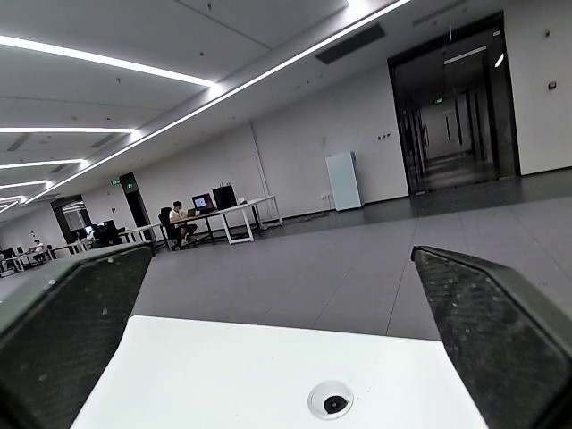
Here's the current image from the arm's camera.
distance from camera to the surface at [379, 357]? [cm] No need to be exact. about 39 cm
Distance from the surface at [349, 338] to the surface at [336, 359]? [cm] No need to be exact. about 5 cm
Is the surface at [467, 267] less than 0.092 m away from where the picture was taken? yep
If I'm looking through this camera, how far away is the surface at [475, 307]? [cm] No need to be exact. about 7 cm
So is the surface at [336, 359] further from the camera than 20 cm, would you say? yep
